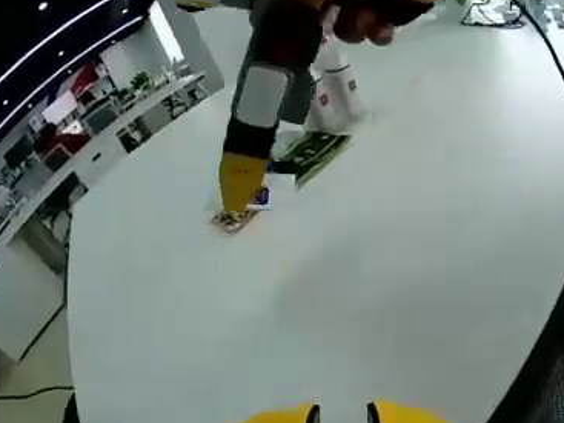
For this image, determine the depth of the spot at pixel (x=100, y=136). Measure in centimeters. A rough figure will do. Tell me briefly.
The depth of the spot at pixel (x=100, y=136) is 272 cm.
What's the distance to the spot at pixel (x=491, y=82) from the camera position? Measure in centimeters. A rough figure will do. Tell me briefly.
The spot at pixel (x=491, y=82) has a depth from the camera of 42 cm.
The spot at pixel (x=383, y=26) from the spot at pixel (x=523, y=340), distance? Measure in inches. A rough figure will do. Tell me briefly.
The spot at pixel (x=383, y=26) and the spot at pixel (x=523, y=340) are 8 in apart.
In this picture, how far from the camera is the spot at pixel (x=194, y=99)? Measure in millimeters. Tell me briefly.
Seen from the camera, the spot at pixel (x=194, y=99) lies at a depth of 4476 mm.
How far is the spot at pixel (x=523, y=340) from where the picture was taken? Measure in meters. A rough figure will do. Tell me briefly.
The depth of the spot at pixel (x=523, y=340) is 0.14 m.
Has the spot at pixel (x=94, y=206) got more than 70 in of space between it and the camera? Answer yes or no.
no
